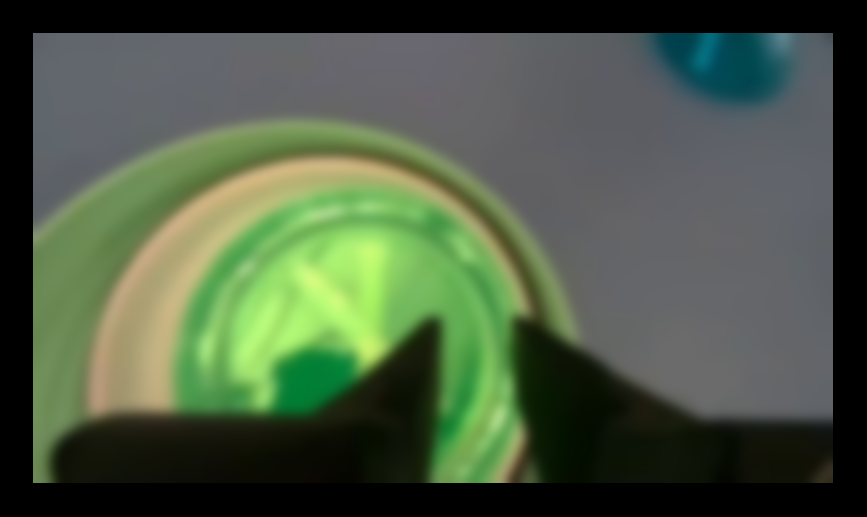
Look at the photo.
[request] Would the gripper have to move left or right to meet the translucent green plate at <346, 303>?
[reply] left
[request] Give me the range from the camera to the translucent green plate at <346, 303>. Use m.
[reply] 0.201m
